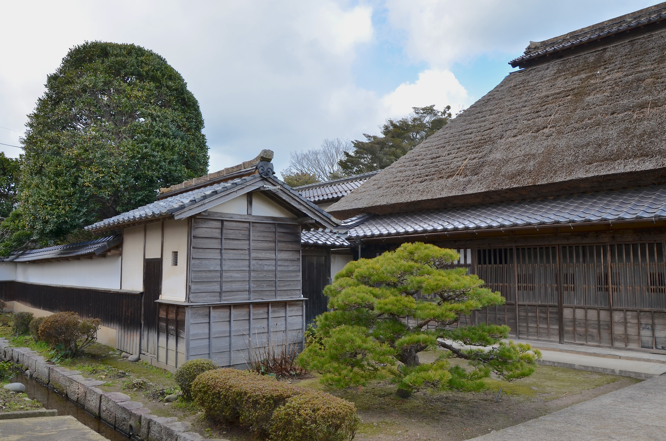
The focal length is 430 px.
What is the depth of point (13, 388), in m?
6.883
